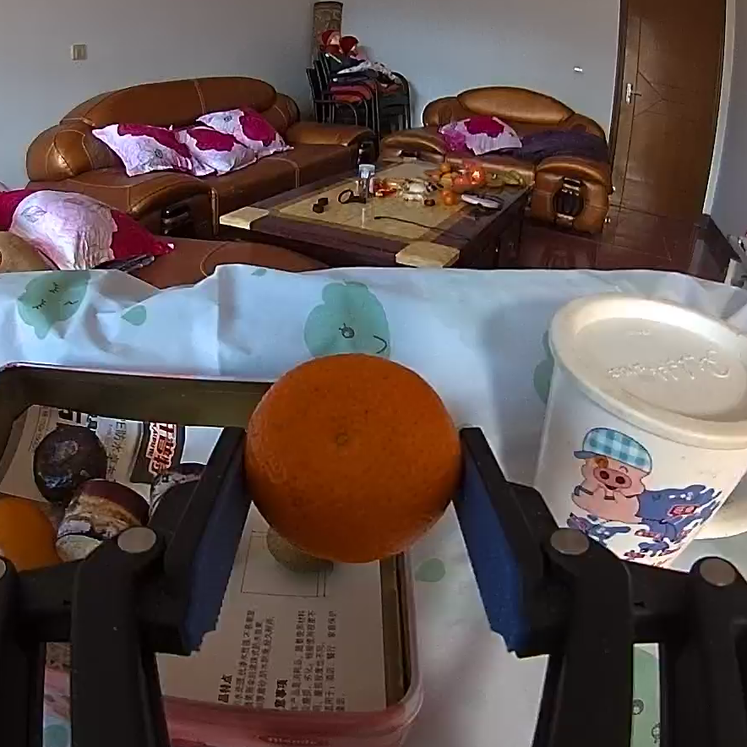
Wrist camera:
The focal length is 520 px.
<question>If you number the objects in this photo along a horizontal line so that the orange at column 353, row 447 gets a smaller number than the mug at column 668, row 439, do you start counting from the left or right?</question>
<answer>left</answer>
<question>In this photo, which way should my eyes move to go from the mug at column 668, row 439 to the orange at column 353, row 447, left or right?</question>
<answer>left</answer>
